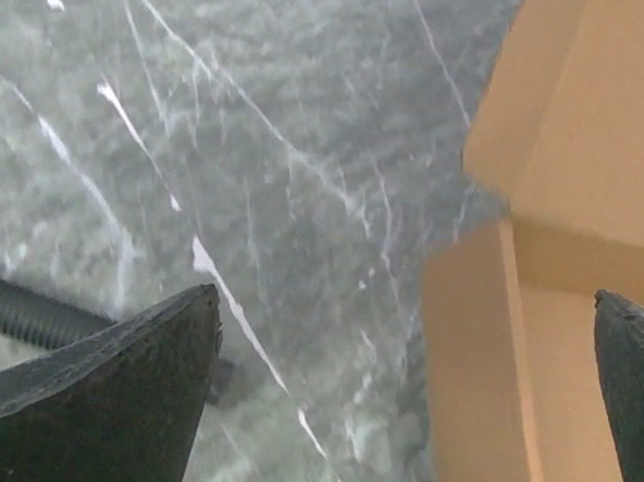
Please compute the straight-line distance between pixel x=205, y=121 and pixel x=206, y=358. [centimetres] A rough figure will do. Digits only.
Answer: 28
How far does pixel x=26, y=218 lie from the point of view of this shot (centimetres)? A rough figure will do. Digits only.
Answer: 37
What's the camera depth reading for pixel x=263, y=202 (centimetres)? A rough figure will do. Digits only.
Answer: 40
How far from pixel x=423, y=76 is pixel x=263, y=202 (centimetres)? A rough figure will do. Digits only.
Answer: 15
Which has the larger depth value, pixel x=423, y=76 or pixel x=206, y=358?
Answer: pixel x=423, y=76
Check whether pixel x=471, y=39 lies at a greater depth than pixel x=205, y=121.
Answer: Yes.
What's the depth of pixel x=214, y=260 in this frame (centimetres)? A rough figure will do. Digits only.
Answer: 38
